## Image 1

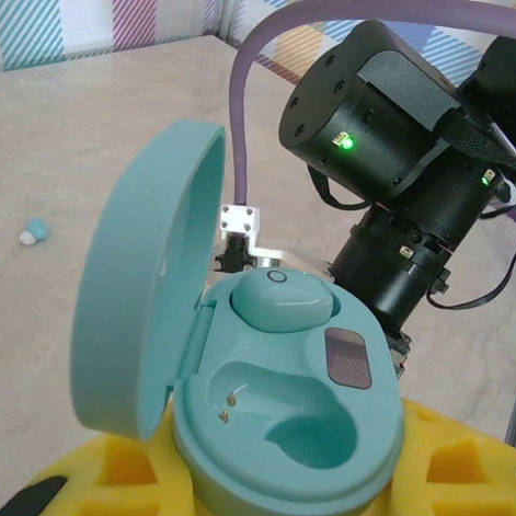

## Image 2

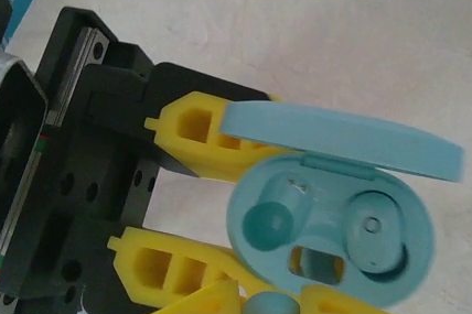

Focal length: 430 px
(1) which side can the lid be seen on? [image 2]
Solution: right
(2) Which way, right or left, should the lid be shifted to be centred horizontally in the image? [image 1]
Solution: right
